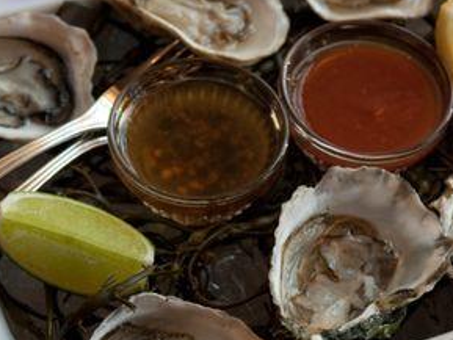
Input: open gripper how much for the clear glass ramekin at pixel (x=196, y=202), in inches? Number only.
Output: 2.6
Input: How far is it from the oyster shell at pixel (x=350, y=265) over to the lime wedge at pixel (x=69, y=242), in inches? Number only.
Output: 3.9
